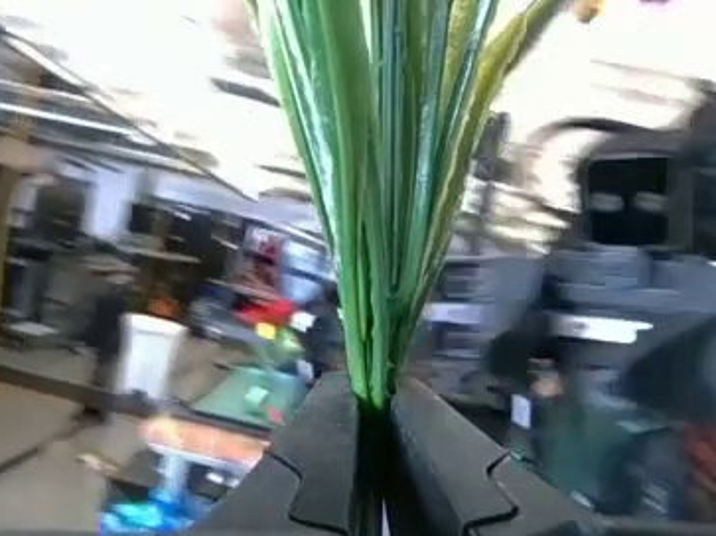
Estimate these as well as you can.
Could you estimate how far the point at (259, 402) is from the camera? Measure in m. About 2.03 m.
Please report the distance between the lens and the point at (137, 268). Measure in m. About 5.11 m.
Is the point at (411, 406) nearer than 0.21 m to the camera or not? Yes.
Check the photo: how much farther is the point at (85, 401) than the point at (20, 426)? Measure in m. About 0.66 m.
If you measured from the camera, would the point at (687, 18) or the point at (4, 300) be closer? The point at (687, 18).
